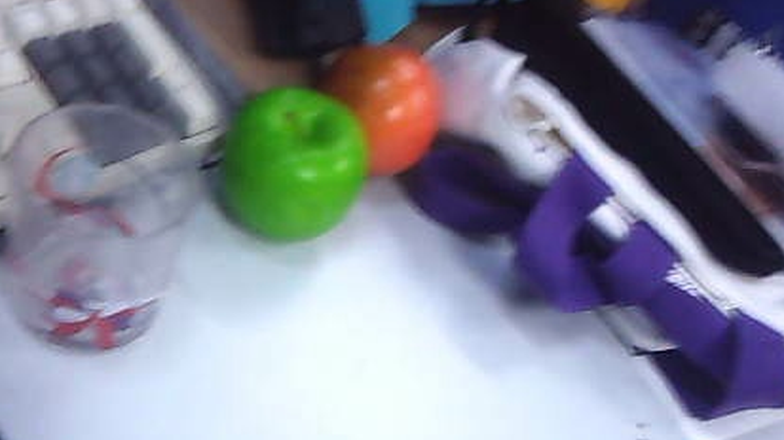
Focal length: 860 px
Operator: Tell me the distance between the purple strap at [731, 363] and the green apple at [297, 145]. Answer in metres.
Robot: About 0.270 metres
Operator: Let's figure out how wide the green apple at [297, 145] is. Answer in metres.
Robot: About 0.075 metres
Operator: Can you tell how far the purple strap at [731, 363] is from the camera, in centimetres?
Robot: About 48.2 centimetres
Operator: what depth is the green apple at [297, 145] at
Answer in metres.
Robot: About 0.439 metres
